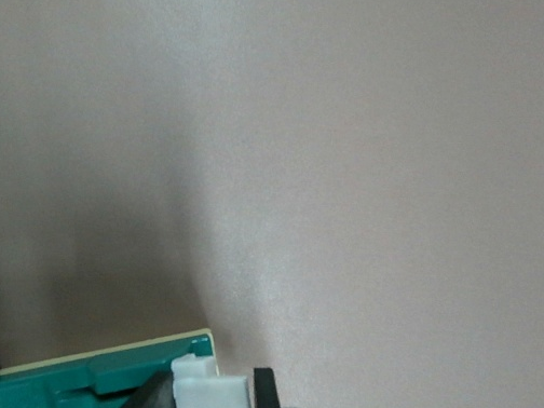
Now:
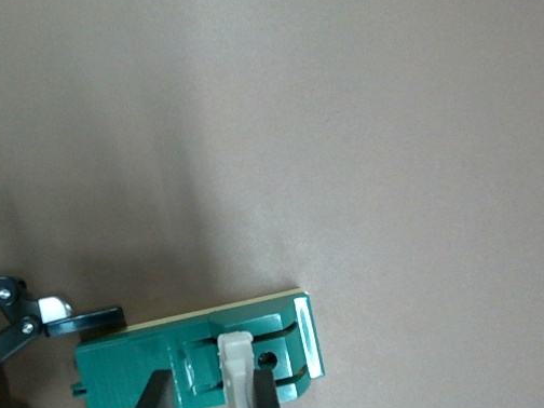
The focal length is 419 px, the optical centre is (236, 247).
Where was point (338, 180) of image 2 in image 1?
[254, 208]
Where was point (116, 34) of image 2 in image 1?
[7, 32]
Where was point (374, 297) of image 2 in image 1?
[290, 339]
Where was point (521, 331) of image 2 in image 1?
[450, 379]
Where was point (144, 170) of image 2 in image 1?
[31, 187]
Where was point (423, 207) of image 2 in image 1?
[347, 241]
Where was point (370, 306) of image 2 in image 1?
[286, 349]
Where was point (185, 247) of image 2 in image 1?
[75, 277]
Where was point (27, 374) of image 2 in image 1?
out of view
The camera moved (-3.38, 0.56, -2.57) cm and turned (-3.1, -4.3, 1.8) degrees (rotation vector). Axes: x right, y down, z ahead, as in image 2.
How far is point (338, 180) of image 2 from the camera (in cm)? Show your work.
In image 1: (254, 208)
Lens distortion: small
With the camera's turn undone = (254, 208) rotated by (3.1, 4.3, -1.8) degrees = (284, 184)
Parallax in x = 284 - 338 = -54 px
Pixels from centre = 284 - 236 = 48 px
Depth = (focal length * move right - pixels from centre * move ahead) / parallax = (419 * (-3.38) - 48 * (-2.57)) / (-54) = (-1416.22 - (-123.36)) / (-54) = -1292.86 / (-54) = 23.9 cm
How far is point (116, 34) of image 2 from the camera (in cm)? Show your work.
In image 1: (7, 32)
Lens distortion: small
With the camera's turn undone = (7, 32) rotated by (3.1, 4.3, -1.8) degrees = (34, 18)
Parallax in x = 34 - 116 = -82 px
Pixels from centre = 34 - 236 = -202 px
Depth = (focal length * move right - pixels from centre * move ahead) / parallax = (419 * (-3.38) - (-202) * (-2.57)) / (-82) = (-1416.22 - 519.14) / (-82) = -1935.36 / (-82) = 23.6 cm
